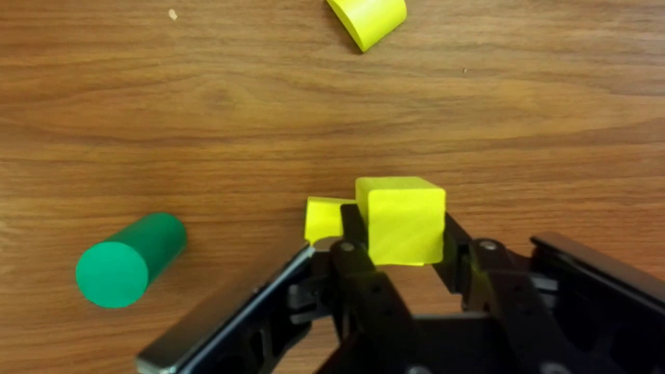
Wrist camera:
Q1. Guess how far point 241,91 is from the lens.
(A) 74.7 cm
(B) 21.9 cm
(C) 138.0 cm
(D) 40.4 cm
A1. (B)

Q2. Compare the depth of point 436,51 and point 620,280. Which is farther?
(A) point 620,280
(B) point 436,51
A2. (B)

Q3. Please give distance of point 620,280 from point 280,108.
(A) 9.5 cm
(B) 17.6 cm
A3. (B)

Q4. What distance separates point 68,25 from the camera?
(A) 35.7 cm
(B) 20.7 cm
A4. (B)

Q5. 16 cm — is point 280,108 closer than that to the camera?
(A) Yes
(B) No
A5. (B)

Q6. How far is point 173,123 from where the picture was taken?
(A) 21.9 cm
(B) 13.4 cm
A6. (A)

Q7. How far into the scene is point 400,345, counting from the camera?
(A) 7.5 cm
(B) 3.8 cm
A7. (A)

Q8. What is the distance between point 436,51 and point 68,25, measured point to point?
(A) 6.7 cm
(B) 11.7 cm
(C) 20.5 cm
(D) 35.9 cm
A8. (C)

